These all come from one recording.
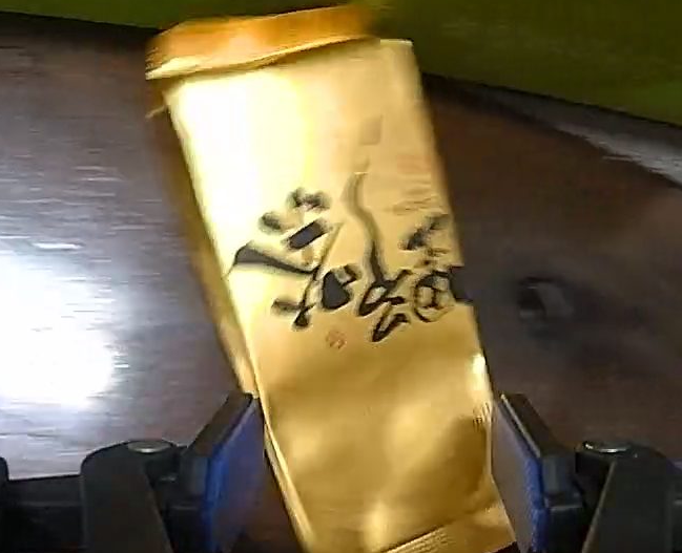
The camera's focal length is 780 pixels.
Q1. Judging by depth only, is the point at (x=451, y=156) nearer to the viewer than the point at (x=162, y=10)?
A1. no

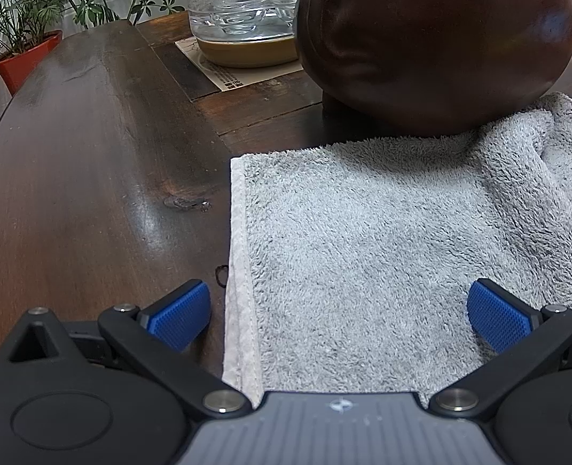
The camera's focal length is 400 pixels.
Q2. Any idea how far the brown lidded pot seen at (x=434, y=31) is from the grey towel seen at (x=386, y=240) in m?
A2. ~0.099 meters

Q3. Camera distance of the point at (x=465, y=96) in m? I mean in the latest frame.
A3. ~0.179 meters

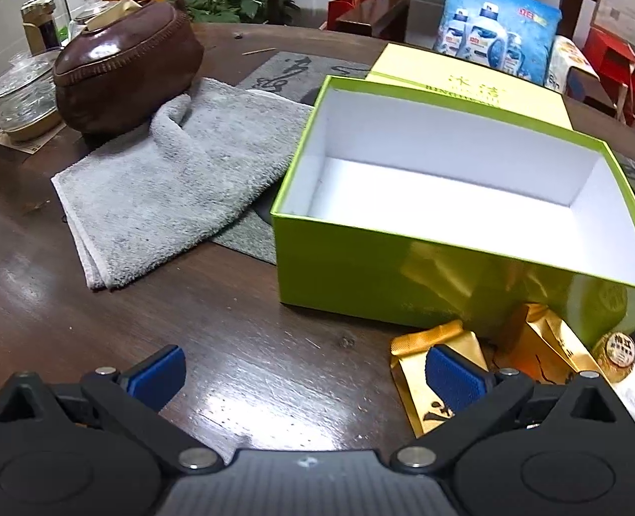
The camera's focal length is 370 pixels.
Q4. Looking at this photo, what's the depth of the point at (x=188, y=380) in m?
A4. ~0.235 meters

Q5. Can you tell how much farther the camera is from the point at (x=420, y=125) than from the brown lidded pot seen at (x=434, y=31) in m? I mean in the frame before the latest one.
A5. ~0.045 meters

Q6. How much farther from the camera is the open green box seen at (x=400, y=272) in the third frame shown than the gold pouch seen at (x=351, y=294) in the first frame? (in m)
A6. 0.049 meters

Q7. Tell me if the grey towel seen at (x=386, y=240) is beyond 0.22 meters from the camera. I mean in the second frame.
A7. no

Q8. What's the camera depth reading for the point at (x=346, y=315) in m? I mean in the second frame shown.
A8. ~0.145 meters

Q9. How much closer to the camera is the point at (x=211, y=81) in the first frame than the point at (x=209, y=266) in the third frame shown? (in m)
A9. 0.130 meters

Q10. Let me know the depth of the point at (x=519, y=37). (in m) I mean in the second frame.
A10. ~0.157 meters

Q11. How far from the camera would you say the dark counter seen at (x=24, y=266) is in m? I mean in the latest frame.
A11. ~0.288 meters

